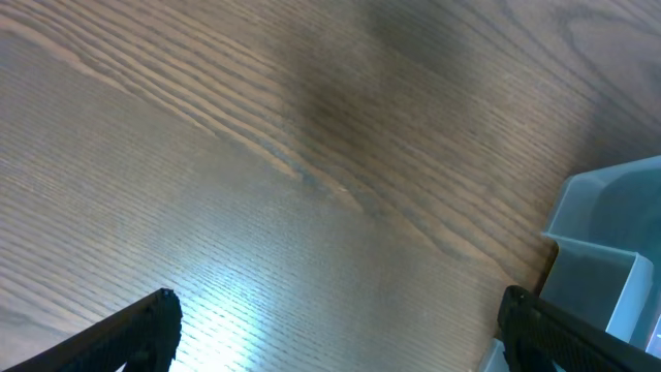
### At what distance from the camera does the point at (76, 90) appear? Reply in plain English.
It's roughly 0.269 m from the lens.

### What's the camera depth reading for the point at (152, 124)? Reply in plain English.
Its depth is about 0.274 m.

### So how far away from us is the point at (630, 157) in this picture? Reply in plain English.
0.321 m, roughly.

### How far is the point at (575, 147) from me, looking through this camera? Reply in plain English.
Close to 0.315 m.

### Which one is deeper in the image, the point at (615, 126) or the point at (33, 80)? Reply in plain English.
The point at (615, 126) is further away.

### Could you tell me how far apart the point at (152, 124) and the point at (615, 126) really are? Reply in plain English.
I get 0.423 m.

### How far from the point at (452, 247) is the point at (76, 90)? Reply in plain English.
approx 0.342 m

